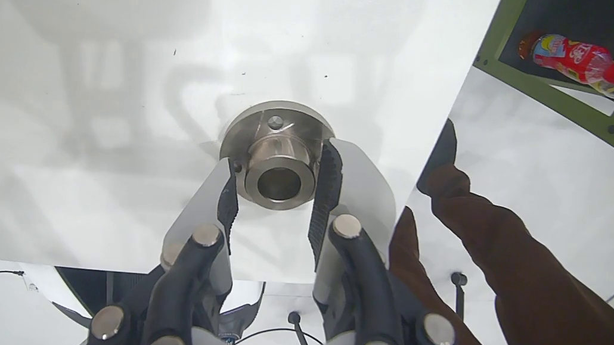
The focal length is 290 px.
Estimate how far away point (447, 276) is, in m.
1.19
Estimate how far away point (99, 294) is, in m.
0.65
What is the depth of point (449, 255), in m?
1.12
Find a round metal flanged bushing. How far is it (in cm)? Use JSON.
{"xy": [273, 144], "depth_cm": 12.4}
